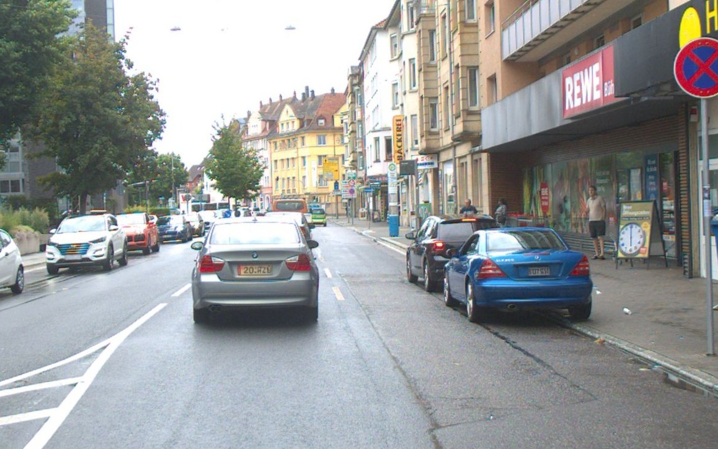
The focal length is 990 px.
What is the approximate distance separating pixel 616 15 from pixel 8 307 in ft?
55.1

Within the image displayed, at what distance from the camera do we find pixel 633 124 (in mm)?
23944

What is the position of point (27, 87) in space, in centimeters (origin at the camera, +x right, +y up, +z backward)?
(-1803, 709, -5264)

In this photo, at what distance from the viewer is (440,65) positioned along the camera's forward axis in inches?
1924

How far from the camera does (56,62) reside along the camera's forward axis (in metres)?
55.4

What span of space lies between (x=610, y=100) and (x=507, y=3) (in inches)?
594

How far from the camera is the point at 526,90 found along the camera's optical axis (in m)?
27.5

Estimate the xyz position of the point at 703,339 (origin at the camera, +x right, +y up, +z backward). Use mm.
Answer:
(3905, -1239, -11512)

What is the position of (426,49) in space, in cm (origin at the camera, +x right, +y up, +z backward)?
(338, 843, -5000)

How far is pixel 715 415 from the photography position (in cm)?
782

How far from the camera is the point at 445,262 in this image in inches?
747

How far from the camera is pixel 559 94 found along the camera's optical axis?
951 inches

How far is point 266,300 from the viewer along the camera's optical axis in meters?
12.5

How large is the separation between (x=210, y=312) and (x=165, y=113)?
179 ft

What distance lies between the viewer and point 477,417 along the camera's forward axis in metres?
7.57

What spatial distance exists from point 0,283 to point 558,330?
37.9 feet

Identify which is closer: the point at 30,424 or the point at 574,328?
the point at 30,424

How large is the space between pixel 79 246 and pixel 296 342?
17841 millimetres

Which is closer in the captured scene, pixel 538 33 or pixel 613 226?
pixel 613 226

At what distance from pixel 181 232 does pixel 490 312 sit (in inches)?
1609

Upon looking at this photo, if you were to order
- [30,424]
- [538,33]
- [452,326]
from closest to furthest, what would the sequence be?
[30,424] < [452,326] < [538,33]

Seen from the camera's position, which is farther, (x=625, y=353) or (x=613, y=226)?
(x=613, y=226)

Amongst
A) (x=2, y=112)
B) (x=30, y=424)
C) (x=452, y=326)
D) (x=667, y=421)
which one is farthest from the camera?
(x=2, y=112)
